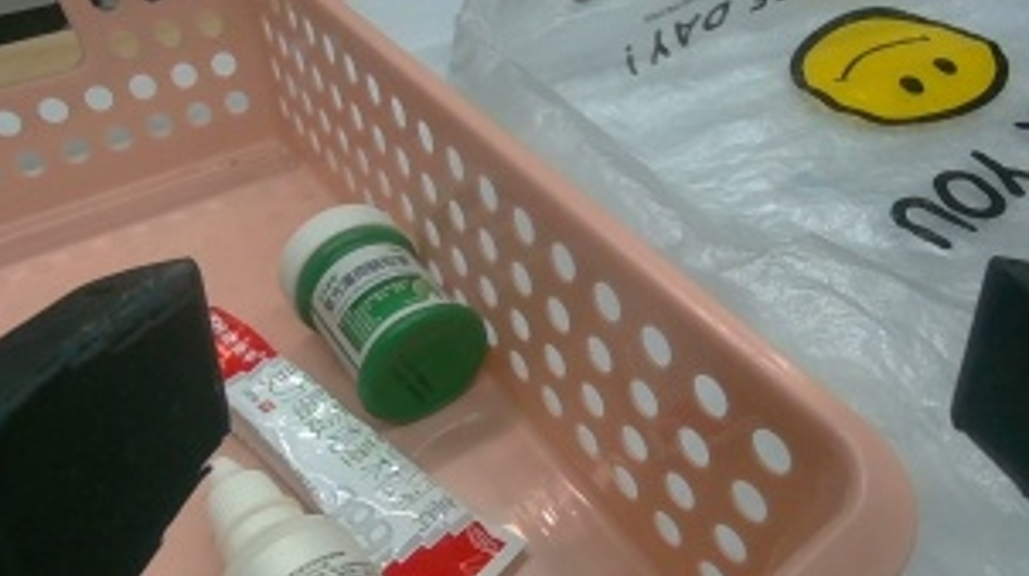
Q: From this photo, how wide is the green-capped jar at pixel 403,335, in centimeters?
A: 3.2cm
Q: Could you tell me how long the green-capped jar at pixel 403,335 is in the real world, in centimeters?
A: 6.6cm
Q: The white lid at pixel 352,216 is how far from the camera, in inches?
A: 8.4in
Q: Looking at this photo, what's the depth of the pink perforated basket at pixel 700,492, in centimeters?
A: 15.2cm
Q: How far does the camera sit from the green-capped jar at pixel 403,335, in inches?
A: 7.5in
